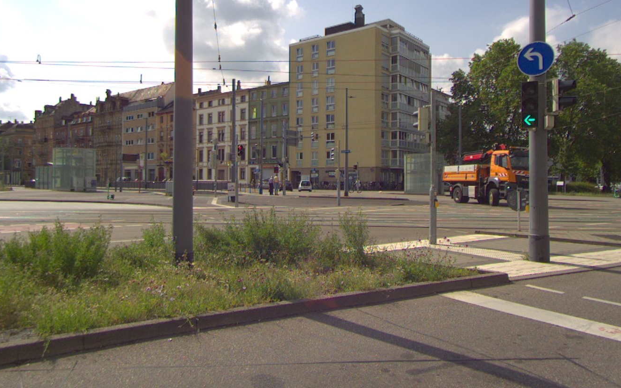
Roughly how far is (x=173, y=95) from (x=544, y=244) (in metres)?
8.75

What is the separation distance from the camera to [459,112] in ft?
219

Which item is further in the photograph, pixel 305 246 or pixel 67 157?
pixel 67 157

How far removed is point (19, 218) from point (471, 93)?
208 feet

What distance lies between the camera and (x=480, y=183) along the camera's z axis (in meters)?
31.2

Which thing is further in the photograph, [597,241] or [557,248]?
[597,241]

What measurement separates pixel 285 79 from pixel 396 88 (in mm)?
18146

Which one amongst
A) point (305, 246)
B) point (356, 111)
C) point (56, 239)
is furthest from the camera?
point (356, 111)

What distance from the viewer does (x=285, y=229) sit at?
7.74m

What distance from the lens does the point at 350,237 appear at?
299 inches

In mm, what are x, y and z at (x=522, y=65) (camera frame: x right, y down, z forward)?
(3871, -2290, 8887)

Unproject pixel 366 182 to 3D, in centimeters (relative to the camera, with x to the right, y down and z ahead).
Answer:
(778, -161, 6673)

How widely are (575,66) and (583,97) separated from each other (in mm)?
4288

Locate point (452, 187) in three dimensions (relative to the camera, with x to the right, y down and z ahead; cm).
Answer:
(1009, -48, 3457)

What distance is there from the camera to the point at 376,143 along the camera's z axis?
67.7 metres

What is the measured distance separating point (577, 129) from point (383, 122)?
24189 millimetres

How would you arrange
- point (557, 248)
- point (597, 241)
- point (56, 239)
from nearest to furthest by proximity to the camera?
point (56, 239) → point (557, 248) → point (597, 241)

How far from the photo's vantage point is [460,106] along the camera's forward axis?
66.3 m

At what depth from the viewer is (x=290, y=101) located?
75.0 meters

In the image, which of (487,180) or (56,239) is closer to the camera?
(56,239)

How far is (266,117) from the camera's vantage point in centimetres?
7818

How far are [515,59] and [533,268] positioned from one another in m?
3.74

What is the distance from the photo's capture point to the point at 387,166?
70.9 m
